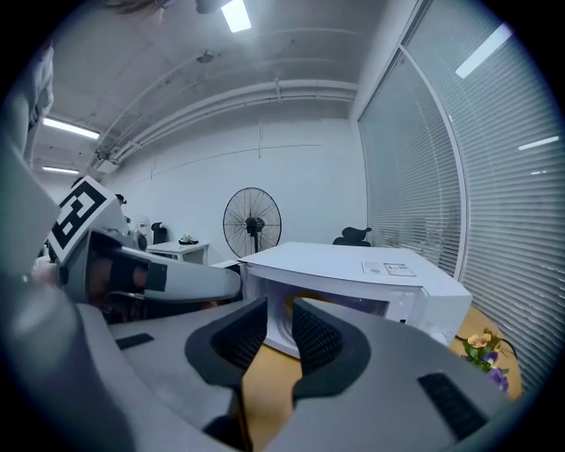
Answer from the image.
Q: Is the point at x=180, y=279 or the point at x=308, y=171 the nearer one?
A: point at x=180, y=279
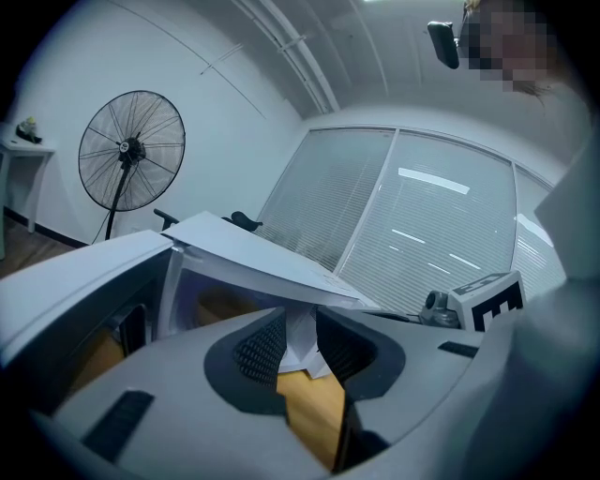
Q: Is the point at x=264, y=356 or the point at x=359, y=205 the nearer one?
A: point at x=264, y=356
